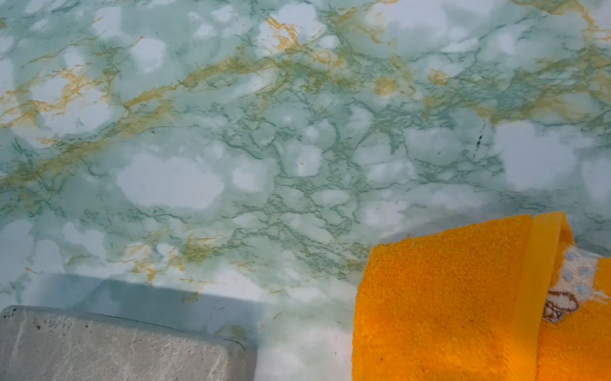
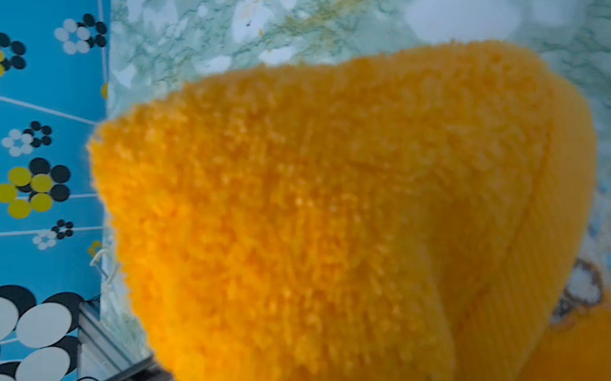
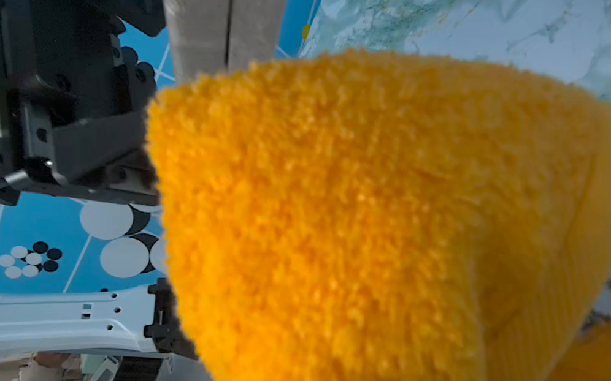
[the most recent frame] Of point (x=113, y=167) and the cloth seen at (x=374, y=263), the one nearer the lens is the cloth seen at (x=374, y=263).
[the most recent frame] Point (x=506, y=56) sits 35.6 centimeters from the camera.
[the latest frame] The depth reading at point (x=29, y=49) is 18.8 centimeters.
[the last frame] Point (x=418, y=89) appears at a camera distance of 6.1 centimeters.
